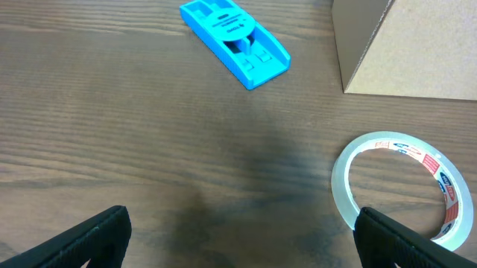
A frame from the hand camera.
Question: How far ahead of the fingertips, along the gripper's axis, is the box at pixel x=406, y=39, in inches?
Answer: 4.5 in

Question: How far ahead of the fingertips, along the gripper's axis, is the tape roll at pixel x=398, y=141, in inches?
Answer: 4.0 in

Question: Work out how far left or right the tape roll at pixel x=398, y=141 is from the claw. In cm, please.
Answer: 12.9 cm to the right

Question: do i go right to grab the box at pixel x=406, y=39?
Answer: yep

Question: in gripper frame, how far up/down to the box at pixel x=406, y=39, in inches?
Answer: 2.3 in up

